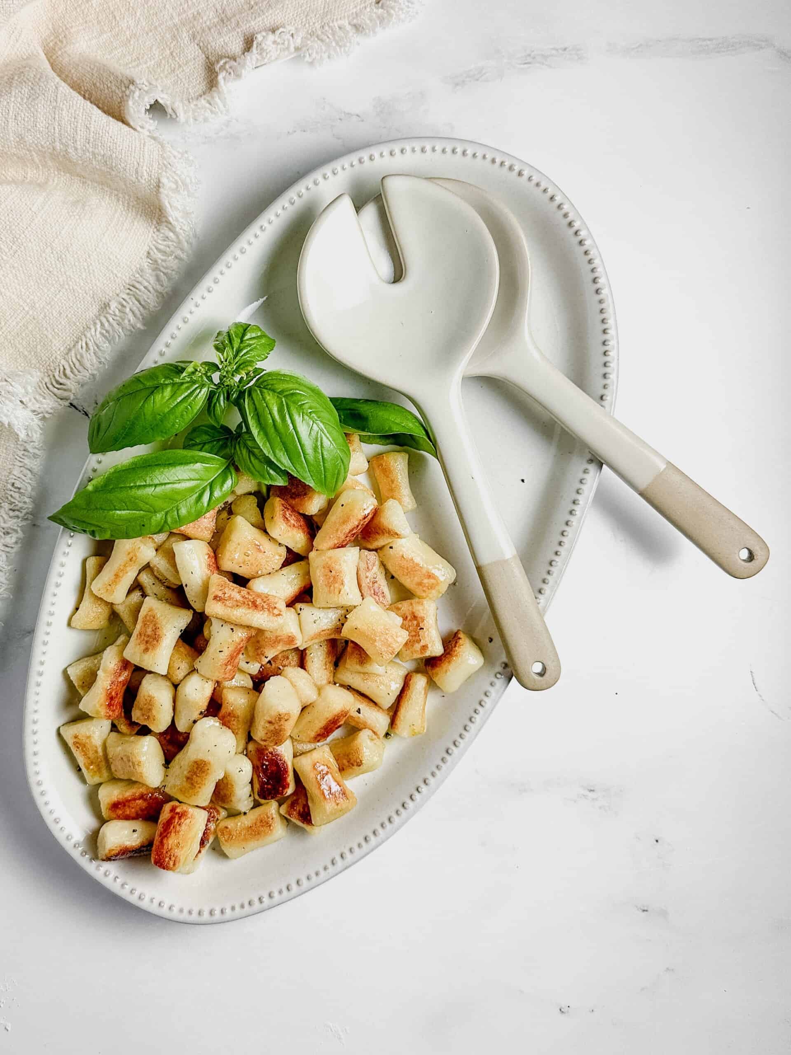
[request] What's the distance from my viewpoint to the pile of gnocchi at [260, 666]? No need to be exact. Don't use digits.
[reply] forty-five centimetres
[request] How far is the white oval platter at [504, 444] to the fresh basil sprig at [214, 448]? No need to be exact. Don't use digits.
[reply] fourteen centimetres
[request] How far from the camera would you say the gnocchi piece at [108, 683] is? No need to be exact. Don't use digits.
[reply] forty-four centimetres
